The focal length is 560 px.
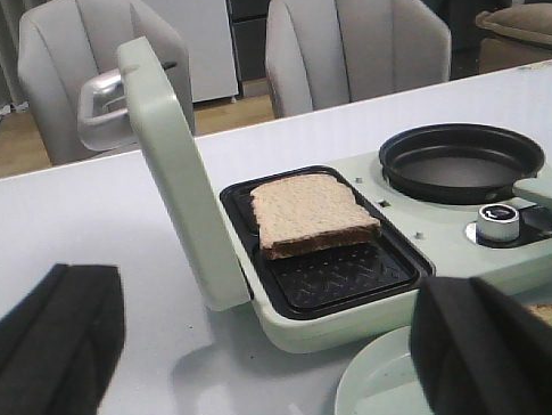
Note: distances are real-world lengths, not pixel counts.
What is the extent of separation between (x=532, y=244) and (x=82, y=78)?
1463 millimetres

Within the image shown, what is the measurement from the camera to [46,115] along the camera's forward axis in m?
1.534

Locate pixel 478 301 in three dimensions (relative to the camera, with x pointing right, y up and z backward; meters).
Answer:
(0.035, -0.016, -0.099)

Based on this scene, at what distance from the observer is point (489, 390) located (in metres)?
0.082

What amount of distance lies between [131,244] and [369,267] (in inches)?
12.19

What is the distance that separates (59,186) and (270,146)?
32.0 centimetres

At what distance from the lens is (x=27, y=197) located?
31.44 inches

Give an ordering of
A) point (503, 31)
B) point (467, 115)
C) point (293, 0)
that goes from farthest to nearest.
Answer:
1. point (503, 31)
2. point (293, 0)
3. point (467, 115)

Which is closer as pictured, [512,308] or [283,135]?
[512,308]

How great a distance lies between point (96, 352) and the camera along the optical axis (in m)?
0.093

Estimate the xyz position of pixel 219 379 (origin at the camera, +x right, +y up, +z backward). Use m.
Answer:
(-0.046, -0.138, -0.458)

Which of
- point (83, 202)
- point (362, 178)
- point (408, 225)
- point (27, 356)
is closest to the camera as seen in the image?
point (27, 356)

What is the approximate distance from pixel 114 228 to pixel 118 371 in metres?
0.252

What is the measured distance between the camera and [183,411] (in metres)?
0.436

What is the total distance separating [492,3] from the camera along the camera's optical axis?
2.082 m

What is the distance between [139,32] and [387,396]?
1480 millimetres

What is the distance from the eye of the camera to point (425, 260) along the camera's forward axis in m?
0.463

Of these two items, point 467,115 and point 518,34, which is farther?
point 518,34

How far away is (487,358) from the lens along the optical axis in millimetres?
88

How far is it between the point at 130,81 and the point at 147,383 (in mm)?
243

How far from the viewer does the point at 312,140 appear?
87.0cm

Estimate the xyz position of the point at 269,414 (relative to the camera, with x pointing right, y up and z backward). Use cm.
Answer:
(-0.5, -15.2, -42.3)

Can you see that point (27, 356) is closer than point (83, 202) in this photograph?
Yes
